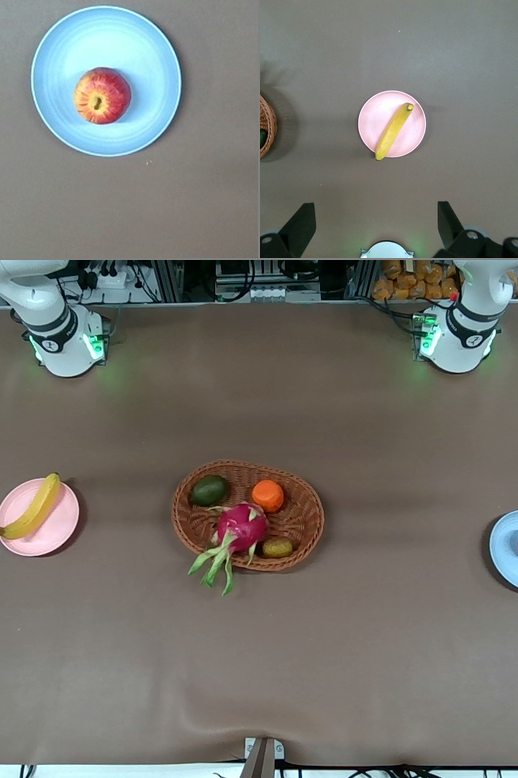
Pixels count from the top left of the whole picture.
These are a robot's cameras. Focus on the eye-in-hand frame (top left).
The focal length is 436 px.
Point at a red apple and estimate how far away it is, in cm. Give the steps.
Pixel: (103, 96)
Edge pixels: (74, 96), (130, 96)
Span in pixels = 130 - 74 = 56 px
Physical span ≈ 7.0 cm
Distance from the camera = focal length × physical span / span in pixels = 436 × 7.0 / 56 = 54.5 cm
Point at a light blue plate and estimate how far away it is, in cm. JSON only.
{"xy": [148, 103], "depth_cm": 59.6}
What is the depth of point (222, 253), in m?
0.647
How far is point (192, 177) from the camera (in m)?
0.625
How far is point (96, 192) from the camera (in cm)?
63.2
